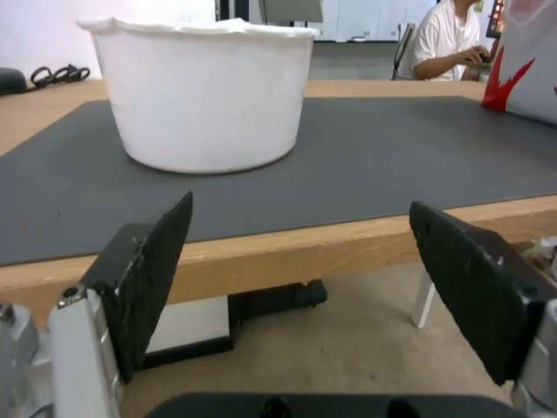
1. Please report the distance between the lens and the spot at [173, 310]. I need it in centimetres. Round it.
99 cm
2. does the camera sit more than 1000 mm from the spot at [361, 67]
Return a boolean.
True
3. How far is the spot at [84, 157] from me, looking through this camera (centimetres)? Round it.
27 cm
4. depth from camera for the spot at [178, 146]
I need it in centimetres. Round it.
23 cm
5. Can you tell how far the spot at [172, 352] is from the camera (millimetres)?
1016 mm
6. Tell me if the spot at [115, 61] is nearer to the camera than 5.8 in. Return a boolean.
False
